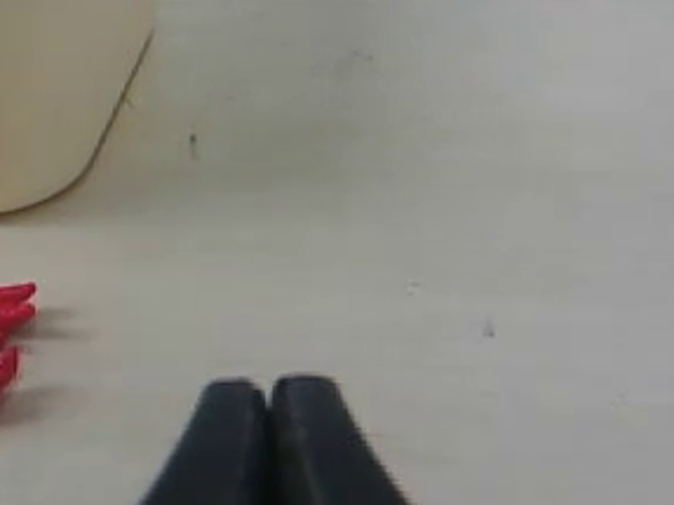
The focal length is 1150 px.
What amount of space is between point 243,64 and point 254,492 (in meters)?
0.53

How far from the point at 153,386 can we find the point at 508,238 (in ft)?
0.52

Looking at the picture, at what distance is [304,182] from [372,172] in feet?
0.10

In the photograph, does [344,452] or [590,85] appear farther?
[590,85]

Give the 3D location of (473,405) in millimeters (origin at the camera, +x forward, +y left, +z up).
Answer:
(397, -45, -51)

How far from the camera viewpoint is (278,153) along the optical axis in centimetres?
52.9

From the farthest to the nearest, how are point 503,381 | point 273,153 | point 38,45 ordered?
point 273,153 → point 38,45 → point 503,381

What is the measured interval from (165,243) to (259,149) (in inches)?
3.24

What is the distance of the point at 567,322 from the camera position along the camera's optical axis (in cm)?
43.2

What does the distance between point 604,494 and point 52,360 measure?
7.53 inches

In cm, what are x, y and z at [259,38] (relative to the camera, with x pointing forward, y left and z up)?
(62.7, 4.2, 11.7)

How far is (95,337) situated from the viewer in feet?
1.39

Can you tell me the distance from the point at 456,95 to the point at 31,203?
217 mm

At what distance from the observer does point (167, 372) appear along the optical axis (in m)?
0.41

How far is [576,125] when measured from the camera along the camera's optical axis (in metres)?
0.55

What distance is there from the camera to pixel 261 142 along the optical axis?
0.54m

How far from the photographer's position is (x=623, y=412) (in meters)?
0.40

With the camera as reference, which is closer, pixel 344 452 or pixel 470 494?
pixel 344 452

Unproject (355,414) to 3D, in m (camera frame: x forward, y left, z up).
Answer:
(0.392, -0.006, -0.054)

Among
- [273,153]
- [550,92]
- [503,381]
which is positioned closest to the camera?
[503,381]

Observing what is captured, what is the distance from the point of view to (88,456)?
37.6cm

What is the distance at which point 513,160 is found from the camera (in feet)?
1.72

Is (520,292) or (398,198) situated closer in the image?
(520,292)
